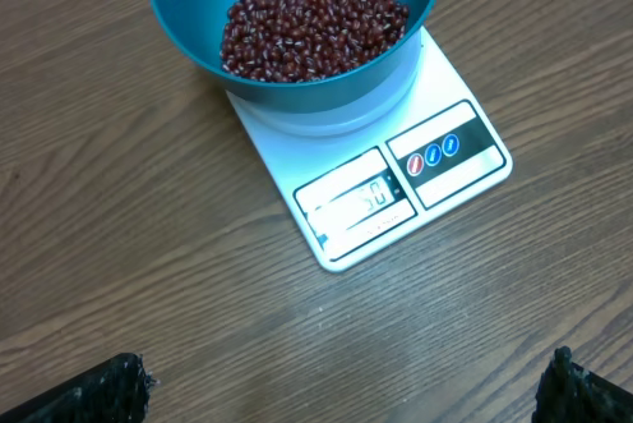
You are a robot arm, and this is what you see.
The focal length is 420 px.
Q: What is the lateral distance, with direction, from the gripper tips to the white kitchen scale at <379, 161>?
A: About 22mm right.
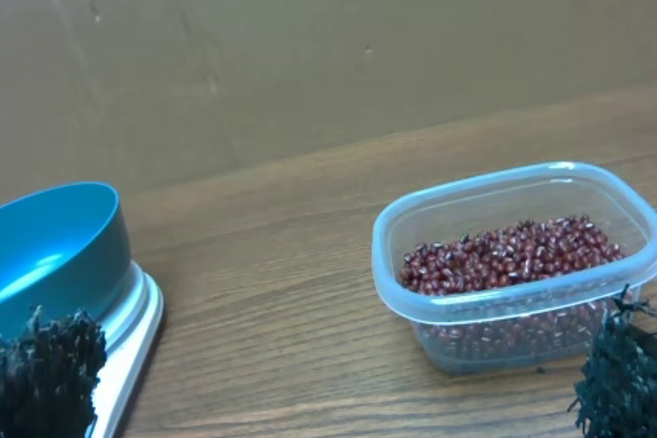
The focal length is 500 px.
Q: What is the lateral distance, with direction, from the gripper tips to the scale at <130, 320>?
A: About 162mm left.
